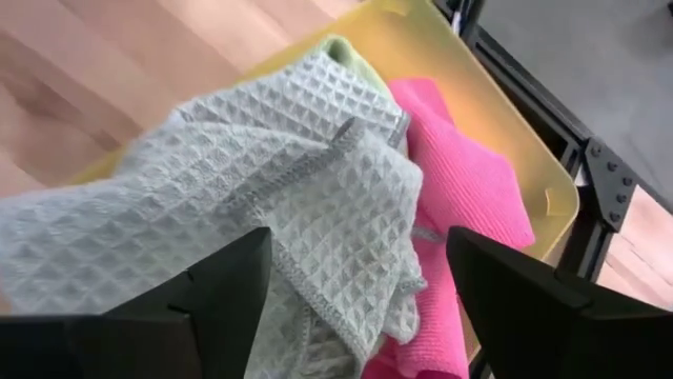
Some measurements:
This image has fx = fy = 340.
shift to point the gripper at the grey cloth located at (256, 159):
4 centimetres to the left and 2 centimetres up
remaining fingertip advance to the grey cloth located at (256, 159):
3 centimetres
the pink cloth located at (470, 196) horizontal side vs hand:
Right
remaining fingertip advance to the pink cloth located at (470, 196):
6 centimetres
